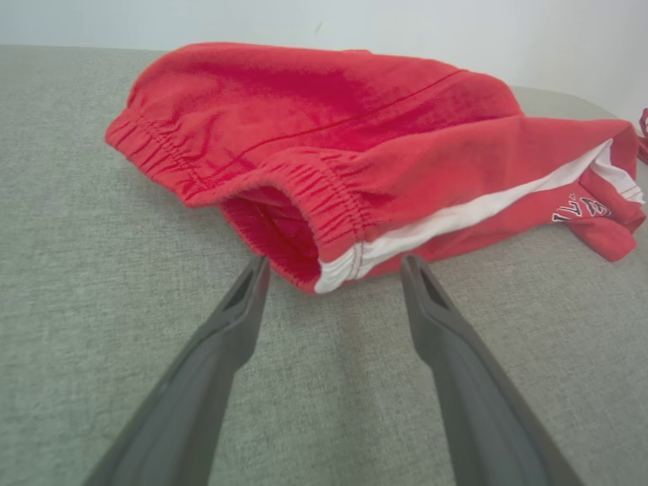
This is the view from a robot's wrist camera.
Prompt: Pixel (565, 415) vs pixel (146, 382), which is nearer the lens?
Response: pixel (146, 382)

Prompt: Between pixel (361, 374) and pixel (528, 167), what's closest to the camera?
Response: pixel (361, 374)

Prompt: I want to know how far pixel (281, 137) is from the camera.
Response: around 156 mm

